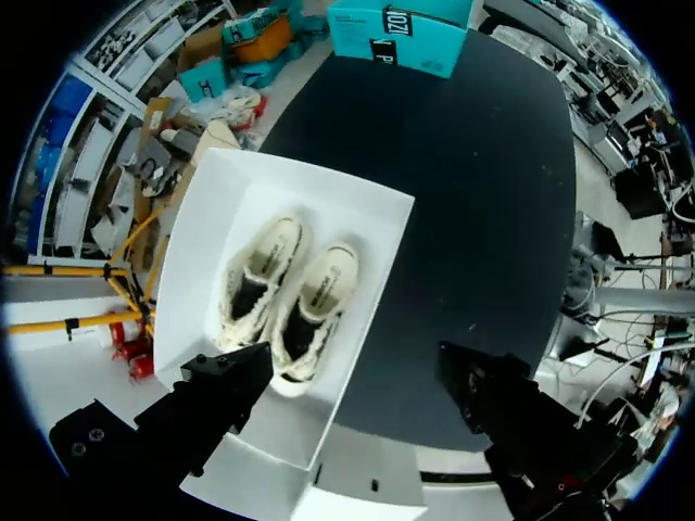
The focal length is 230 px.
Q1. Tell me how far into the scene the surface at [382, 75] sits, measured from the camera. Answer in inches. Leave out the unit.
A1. 14.8

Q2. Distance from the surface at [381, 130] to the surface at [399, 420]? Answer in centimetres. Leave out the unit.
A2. 53.9

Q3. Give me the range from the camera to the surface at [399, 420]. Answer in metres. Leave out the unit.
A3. 0.351

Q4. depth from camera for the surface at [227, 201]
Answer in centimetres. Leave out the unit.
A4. 34.7

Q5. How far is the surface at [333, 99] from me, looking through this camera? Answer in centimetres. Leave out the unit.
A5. 37.8

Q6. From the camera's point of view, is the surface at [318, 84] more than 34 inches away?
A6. no

